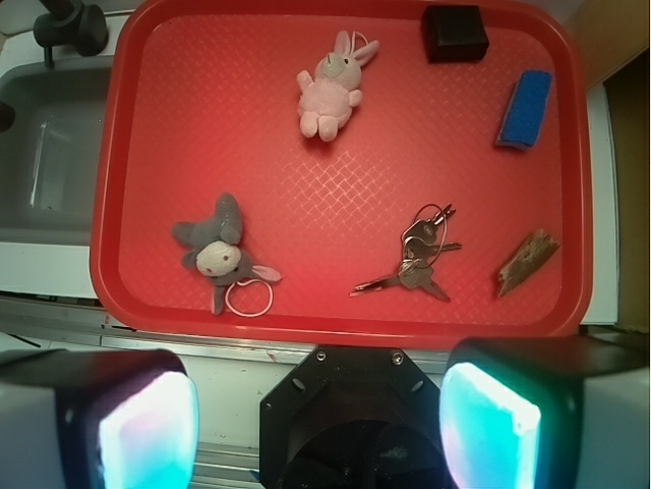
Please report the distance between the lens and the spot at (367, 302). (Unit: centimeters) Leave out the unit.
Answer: 26.5
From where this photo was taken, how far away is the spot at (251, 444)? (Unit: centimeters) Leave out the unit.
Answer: 25.8
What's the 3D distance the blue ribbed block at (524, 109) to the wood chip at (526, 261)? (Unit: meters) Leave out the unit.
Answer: 0.126
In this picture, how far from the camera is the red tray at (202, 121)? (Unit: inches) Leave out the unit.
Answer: 10.9
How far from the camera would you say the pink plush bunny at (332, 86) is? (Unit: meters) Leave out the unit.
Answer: 0.256
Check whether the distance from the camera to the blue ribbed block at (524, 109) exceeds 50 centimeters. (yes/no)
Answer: no
